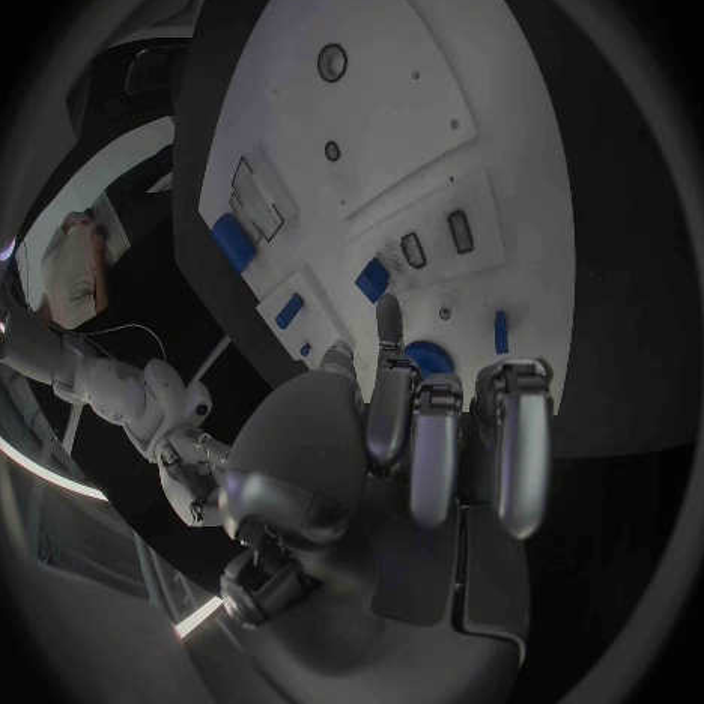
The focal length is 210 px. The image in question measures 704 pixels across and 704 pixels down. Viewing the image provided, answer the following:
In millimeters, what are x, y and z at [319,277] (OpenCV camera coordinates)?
(-36, -66, 220)

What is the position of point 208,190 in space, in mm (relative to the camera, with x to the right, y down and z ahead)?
(-201, -183, 213)

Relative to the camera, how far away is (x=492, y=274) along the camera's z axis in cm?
12.4

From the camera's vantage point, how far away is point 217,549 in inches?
31.31

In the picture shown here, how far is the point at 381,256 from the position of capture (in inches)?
6.27

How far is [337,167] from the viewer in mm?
127

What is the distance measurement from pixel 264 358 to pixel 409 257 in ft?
1.49

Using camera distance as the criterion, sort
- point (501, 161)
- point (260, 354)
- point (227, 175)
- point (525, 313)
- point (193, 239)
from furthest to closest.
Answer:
point (260, 354) > point (193, 239) > point (227, 175) > point (525, 313) > point (501, 161)

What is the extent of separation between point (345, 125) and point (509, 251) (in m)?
0.13

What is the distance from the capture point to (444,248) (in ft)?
0.42

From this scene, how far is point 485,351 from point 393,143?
0.496 feet

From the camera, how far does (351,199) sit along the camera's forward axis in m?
0.14

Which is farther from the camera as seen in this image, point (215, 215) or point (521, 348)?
point (215, 215)

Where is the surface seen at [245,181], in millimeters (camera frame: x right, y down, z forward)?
(-101, -131, 156)

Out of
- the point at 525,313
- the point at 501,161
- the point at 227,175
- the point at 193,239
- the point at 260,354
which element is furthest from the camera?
the point at 260,354

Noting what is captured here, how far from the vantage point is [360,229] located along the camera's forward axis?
0.525 feet

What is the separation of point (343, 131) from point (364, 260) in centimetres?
8.6

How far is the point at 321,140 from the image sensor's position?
118 millimetres

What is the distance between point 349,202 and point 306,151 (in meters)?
0.05

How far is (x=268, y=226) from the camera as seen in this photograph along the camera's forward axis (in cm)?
18.1

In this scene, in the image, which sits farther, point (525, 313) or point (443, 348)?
point (443, 348)

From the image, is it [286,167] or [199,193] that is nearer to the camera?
[286,167]
